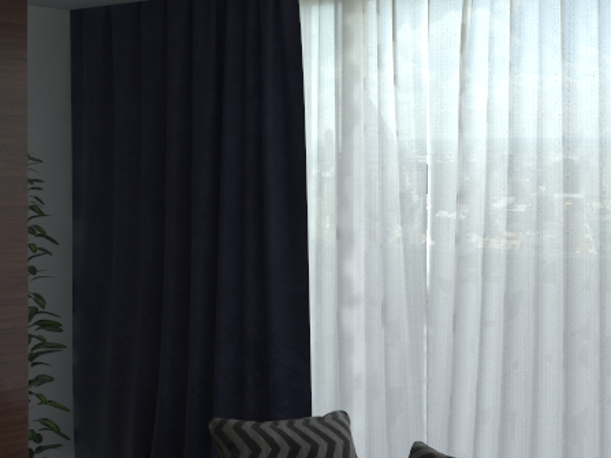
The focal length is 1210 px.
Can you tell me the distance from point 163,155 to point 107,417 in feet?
4.74

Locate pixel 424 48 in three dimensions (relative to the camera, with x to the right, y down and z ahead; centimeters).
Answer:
(51, -78, 525)

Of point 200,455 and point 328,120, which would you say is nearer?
point 328,120

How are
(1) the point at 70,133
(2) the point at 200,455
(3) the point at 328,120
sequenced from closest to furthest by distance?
(3) the point at 328,120
(2) the point at 200,455
(1) the point at 70,133

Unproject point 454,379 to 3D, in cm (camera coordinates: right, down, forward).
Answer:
(62, 63, 517)

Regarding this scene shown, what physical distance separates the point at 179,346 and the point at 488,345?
1719 mm

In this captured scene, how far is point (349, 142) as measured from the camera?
5.49 meters

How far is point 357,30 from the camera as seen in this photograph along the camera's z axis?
18.0 ft

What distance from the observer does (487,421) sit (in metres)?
5.16

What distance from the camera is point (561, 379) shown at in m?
4.96

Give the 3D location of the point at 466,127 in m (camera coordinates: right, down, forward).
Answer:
(0.67, -0.42, 5.07)

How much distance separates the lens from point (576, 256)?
484cm

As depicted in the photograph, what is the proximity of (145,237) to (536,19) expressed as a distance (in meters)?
2.32

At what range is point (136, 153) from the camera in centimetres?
625

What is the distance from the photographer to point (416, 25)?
525 centimetres

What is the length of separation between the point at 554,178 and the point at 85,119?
8.73ft

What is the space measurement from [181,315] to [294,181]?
3.28 ft

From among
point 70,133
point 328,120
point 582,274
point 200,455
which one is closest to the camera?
point 582,274

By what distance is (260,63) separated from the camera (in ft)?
18.9

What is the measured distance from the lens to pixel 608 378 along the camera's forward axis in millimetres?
4801

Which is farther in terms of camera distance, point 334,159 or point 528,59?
point 334,159

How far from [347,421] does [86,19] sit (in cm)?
278

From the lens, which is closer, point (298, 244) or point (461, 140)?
point (461, 140)
